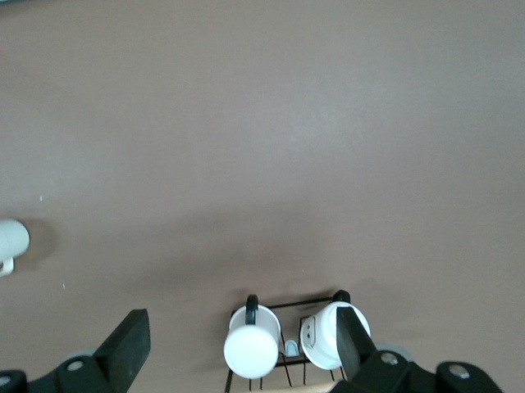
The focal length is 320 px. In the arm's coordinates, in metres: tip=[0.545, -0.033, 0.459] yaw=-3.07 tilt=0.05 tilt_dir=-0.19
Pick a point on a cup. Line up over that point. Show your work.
Cup: at (252, 340)
Spot straight below the gripper: (267, 203)
Offset right in the image ≈ -0.021 m
Offset up in the image ≈ -0.197 m
Image right, in the arm's axes = (cos(yaw), sin(yaw)) = (cos(-3.07), sin(-3.07)) = (-0.997, -0.072)
Image up, in the arm's axes = (-sin(yaw), cos(yaw)) = (0.072, -0.997)
Move = offset right * image right + offset up * image up = -0.021 * (-0.997, -0.072) + (-0.197) * (0.072, -0.997) = (0.007, 0.198) m
Target = tip + move = (0.545, -0.033) + (0.007, 0.198) = (0.552, 0.165) m
Distance to move = sqrt(0.007^2 + 0.198^2) = 0.198 m
Lined up before the move (within 0.02 m)? 0.198 >= 0.02, so no
